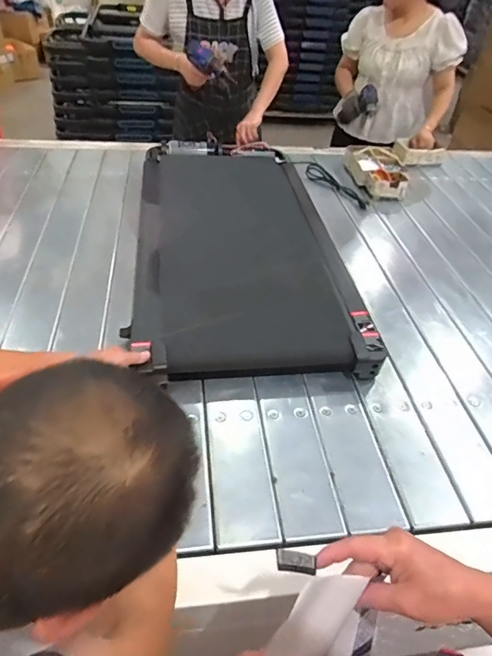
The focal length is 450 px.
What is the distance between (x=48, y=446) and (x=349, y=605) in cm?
27.4

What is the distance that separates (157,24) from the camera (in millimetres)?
1618

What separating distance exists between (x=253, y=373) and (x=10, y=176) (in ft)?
3.959

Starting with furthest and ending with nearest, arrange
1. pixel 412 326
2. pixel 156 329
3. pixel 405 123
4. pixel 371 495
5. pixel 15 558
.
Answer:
pixel 405 123 > pixel 412 326 > pixel 156 329 > pixel 371 495 > pixel 15 558

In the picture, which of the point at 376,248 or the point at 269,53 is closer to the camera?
the point at 376,248

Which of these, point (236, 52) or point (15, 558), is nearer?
point (15, 558)

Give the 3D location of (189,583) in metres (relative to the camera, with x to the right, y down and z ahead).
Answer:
(-0.077, 0.350, 0.622)

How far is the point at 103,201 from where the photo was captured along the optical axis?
4.800ft

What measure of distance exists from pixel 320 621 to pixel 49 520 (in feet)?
0.785

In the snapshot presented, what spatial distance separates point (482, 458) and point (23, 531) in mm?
803

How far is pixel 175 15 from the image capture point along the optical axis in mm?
1572

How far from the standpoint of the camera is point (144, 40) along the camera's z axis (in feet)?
5.512

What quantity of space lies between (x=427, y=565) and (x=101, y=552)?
0.256 metres

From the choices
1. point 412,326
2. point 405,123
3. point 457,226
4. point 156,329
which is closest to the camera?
point 156,329

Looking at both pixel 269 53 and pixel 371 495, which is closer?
pixel 371 495

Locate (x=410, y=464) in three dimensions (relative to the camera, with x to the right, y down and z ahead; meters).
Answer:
(0.293, 0.244, 0.813)

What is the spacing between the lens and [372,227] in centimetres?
145.0

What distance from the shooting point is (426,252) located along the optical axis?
1.382 meters

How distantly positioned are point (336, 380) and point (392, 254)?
1.979ft

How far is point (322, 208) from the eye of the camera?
155.1 cm

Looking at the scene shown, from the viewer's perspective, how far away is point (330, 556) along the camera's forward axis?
0.385m

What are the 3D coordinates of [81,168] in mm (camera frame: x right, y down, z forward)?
(-629, -610, 1734)

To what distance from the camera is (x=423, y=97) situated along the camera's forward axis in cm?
201.8
